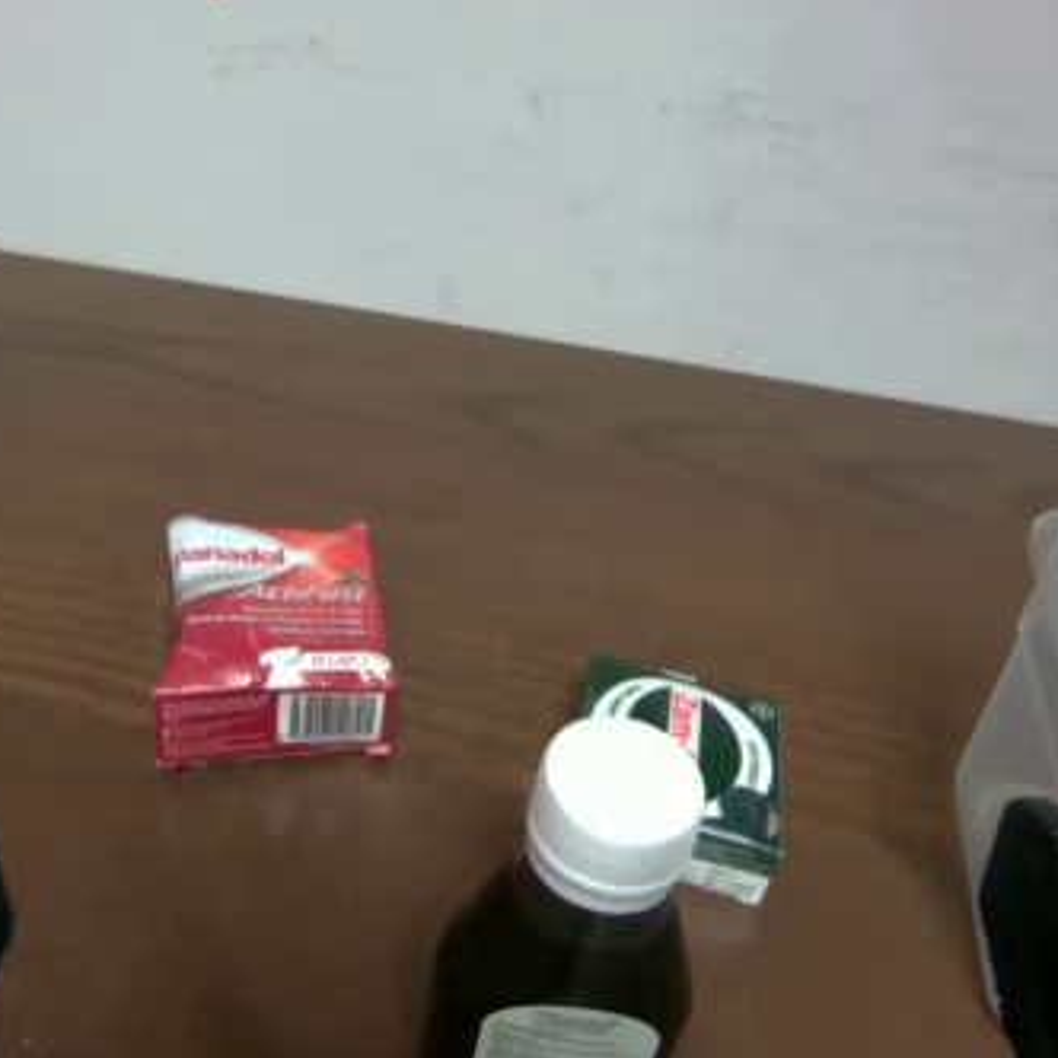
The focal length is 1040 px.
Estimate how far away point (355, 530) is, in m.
0.36
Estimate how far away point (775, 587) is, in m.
0.43
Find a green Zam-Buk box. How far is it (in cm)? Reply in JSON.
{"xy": [728, 728], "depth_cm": 31.6}
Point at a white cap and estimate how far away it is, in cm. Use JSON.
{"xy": [613, 814], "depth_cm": 17.4}
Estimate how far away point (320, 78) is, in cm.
54.2
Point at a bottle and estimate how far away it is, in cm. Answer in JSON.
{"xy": [565, 957], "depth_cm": 18.5}
